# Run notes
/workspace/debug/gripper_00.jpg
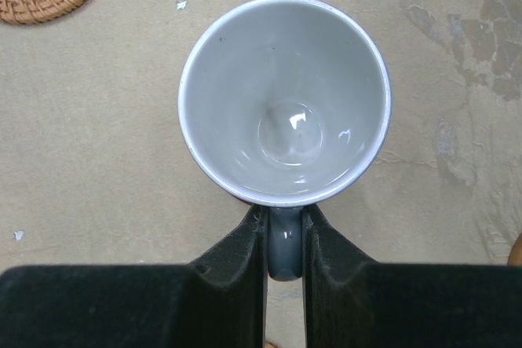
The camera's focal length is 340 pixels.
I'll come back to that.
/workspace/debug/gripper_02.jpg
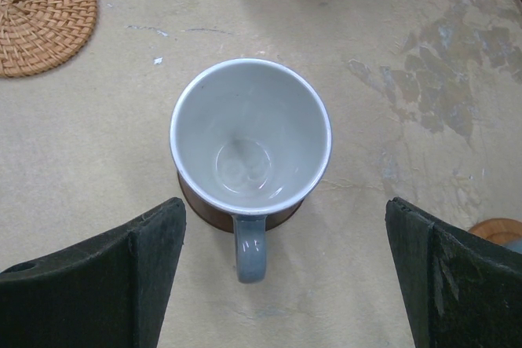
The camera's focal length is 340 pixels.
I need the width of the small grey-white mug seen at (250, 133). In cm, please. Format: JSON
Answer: {"value_cm": 6.3}
